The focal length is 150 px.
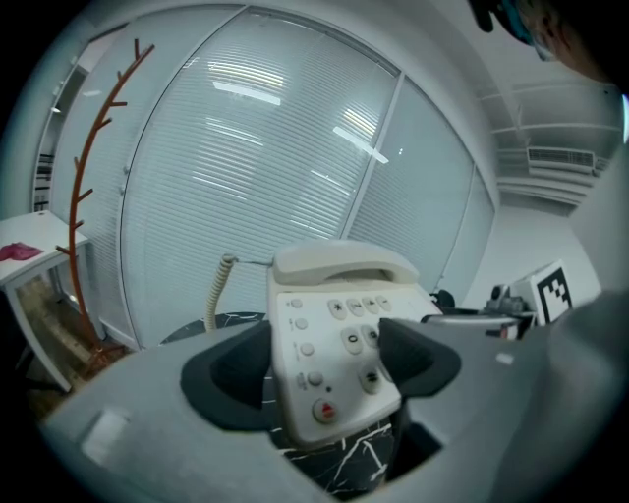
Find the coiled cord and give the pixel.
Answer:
(217,285)

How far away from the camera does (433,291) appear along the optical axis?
1.202m

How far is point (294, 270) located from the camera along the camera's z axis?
107 mm

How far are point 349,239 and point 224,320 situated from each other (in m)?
0.737

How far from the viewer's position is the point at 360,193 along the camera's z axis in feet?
2.296

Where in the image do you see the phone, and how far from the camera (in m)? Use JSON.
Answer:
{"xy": [335, 334], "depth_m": 0.092}

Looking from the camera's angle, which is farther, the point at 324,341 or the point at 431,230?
the point at 431,230

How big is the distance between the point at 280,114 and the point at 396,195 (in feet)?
2.485

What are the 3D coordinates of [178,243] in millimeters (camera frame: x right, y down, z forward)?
(-661, -36, 557)

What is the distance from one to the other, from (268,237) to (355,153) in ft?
1.994

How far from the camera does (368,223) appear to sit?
786 millimetres

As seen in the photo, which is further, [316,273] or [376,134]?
[376,134]

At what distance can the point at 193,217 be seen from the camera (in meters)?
0.554

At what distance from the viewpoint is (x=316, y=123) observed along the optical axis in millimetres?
584

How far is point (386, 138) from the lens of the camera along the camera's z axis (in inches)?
26.78

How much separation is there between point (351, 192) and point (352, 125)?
36.6 cm

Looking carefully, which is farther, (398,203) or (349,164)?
(398,203)

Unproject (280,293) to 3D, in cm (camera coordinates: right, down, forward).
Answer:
(-2.7, 3.2, 10.6)

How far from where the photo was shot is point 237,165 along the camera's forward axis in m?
0.554
